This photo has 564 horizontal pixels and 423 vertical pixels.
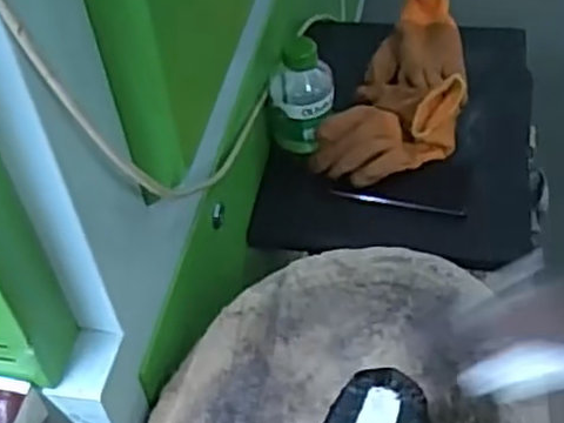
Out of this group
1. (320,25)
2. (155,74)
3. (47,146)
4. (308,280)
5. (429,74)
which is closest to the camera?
(47,146)

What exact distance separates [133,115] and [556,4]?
1.785 meters

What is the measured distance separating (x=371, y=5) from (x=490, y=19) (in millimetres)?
392

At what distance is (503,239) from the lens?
830mm

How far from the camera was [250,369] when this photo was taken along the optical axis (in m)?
0.614

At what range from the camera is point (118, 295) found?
0.550 meters

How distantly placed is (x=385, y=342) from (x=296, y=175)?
34.8 centimetres

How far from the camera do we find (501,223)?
838 millimetres

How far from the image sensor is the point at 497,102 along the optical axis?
0.974m

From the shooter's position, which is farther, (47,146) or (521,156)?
(521,156)

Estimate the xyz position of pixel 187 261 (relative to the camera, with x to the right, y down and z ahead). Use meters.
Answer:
(-0.080, 0.042, 0.686)

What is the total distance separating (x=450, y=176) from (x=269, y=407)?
40.1cm

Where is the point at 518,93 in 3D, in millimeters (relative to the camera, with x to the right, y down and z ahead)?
(296, -148, 989)

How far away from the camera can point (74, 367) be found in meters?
0.544

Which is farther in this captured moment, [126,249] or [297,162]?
[297,162]

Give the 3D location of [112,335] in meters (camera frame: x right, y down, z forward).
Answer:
(-0.117, 0.085, 0.556)

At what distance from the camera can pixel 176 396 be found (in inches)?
23.81

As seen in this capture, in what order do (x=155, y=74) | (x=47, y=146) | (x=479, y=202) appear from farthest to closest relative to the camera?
(x=479, y=202) → (x=155, y=74) → (x=47, y=146)

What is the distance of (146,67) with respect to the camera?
0.489 metres

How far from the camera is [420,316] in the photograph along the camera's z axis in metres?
0.614

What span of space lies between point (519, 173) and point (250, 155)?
0.990 ft

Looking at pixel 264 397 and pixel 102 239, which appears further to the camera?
pixel 264 397

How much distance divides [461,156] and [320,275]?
0.324m
